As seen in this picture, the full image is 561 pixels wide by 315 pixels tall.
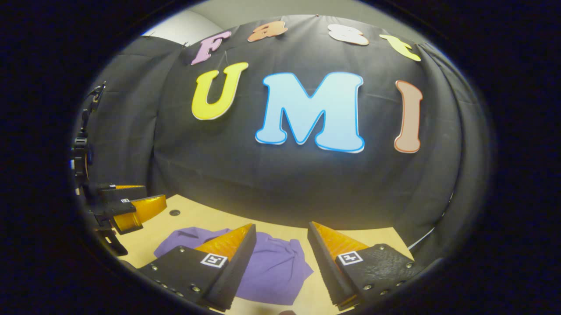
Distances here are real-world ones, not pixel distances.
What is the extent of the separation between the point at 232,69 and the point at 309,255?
82.6 cm

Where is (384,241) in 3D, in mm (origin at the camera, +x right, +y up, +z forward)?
(378, -336, 325)

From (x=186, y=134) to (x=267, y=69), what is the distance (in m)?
0.480

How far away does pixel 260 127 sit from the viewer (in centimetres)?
45.0

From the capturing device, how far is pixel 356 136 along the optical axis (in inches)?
13.45

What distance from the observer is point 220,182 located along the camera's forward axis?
51.4 cm

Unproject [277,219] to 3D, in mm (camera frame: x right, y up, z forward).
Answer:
(-14, -247, 484)

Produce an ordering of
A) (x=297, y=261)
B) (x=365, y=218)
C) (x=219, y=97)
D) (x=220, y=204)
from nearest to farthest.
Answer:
(x=297, y=261)
(x=365, y=218)
(x=219, y=97)
(x=220, y=204)

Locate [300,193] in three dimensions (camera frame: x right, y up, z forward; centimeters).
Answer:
(6.4, -11.9, 44.2)

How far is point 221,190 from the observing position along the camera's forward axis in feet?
1.700

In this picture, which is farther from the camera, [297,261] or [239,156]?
[239,156]

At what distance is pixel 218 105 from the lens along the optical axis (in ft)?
1.527

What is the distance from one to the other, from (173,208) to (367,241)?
0.801m

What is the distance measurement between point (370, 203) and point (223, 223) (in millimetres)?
542

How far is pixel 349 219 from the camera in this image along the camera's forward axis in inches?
16.73

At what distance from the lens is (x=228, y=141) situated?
1.600 ft

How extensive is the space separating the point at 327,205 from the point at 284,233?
0.189 m

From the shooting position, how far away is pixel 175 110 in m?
0.545

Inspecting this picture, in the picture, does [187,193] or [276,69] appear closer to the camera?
[276,69]

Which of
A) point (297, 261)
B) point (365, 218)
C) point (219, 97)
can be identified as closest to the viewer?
point (297, 261)

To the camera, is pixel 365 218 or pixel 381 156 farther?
pixel 365 218

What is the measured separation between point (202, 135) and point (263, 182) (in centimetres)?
34.2

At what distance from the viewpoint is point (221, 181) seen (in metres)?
0.513
